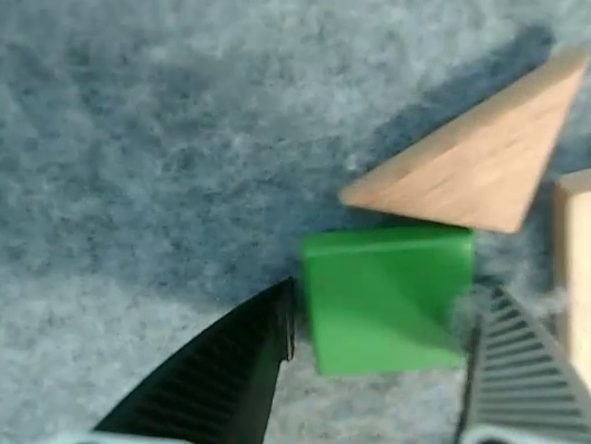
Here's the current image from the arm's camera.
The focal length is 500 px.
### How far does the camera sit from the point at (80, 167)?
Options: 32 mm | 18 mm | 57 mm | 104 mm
104 mm

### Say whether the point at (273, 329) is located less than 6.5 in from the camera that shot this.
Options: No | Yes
Yes

